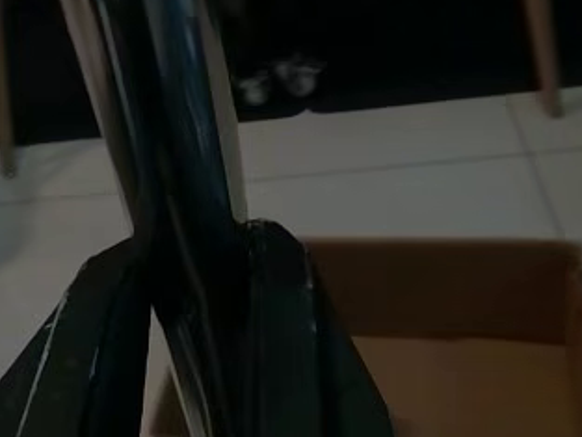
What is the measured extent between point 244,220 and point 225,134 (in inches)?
0.49

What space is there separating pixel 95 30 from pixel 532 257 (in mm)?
860

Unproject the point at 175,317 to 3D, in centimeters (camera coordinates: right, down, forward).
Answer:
(-1.5, 1.3, 9.9)

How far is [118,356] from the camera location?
83 mm

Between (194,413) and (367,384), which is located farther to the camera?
(194,413)

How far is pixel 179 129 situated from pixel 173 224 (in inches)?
0.48

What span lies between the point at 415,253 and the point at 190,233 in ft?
2.747

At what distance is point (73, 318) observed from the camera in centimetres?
8.6

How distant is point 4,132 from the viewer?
1408 mm

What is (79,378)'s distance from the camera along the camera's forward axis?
76 mm

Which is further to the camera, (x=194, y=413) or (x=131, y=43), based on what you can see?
(x=194, y=413)

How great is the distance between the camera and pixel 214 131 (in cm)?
8.9

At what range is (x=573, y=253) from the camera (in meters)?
0.860

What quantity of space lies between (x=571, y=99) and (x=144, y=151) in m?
1.406

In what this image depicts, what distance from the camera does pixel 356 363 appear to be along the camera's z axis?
0.270ft

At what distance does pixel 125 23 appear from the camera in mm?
81

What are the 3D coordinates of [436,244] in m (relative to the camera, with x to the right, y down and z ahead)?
(0.170, 0.030, 0.899)

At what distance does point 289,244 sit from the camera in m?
0.098

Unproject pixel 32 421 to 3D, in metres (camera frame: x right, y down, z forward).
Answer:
(-0.024, 0.019, 0.072)
